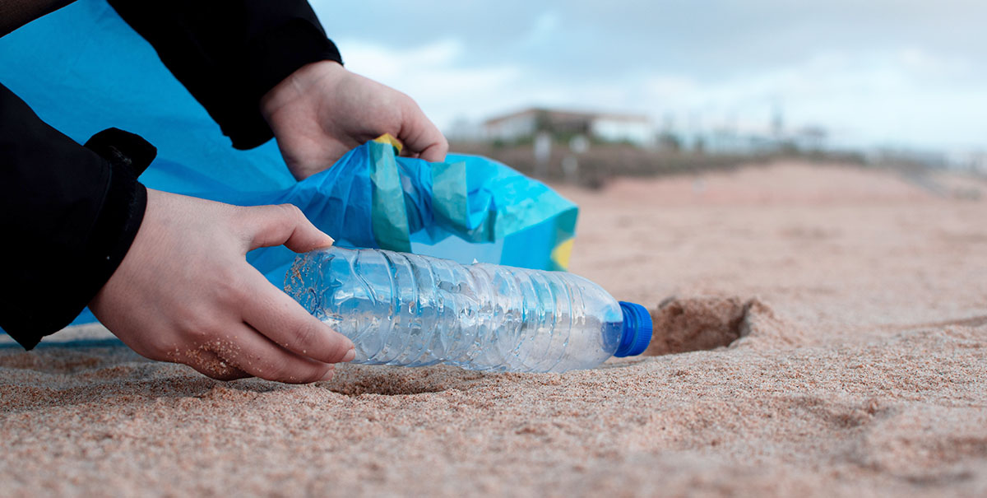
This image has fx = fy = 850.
1. Quick check: how far is the point at column 369, row 160 from the clear plastic water bottle seen at column 463, row 312?
9.8 cm
2. How far into the scene is the point at column 266, row 58, counting from the camera?
45.8 cm
3. Between the point at column 30, row 137 and the point at column 31, row 272, how far is it?
5.1 cm
